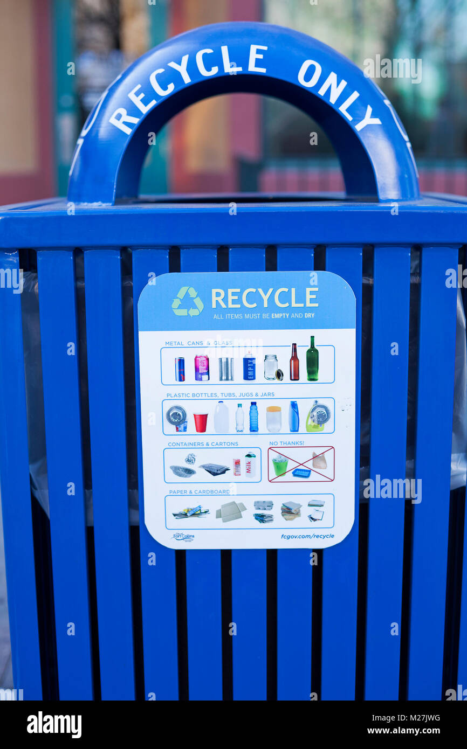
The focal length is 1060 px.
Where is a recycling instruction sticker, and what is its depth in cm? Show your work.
Position in the image: (248, 408)
Edges: (246, 274), (250, 547)
Apparent size = √((250 − 246)² + (547 − 274)²) = 273 px
Physical size ≈ 30.7 cm
Distance from the camera = focal length × physical size ÷ apparent size = 1060 × 30.7 ÷ 273 = 119.2 cm
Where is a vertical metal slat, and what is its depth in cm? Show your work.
Position in the image: (292, 562)
Edges: (292, 697), (296, 247)
Apparent size = √((296 − 292)² + (697 − 247)²) = 450 px
Physical size ≈ 52.1 cm
Distance from the camera = focal length × physical size ÷ apparent size = 1060 × 52.1 ÷ 450 = 122.7 cm
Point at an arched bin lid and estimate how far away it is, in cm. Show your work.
Position in the image: (245, 73)
Edges: (92, 111), (392, 109)
Apparent size = √((392 − 92)² + (111 − 109)²) = 300 px
Physical size ≈ 34.8 cm
Distance from the camera = focal length × physical size ÷ apparent size = 1060 × 34.8 ÷ 300 = 123.0 cm
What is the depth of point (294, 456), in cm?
119.5
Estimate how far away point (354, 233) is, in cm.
114.6
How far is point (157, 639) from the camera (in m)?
1.233
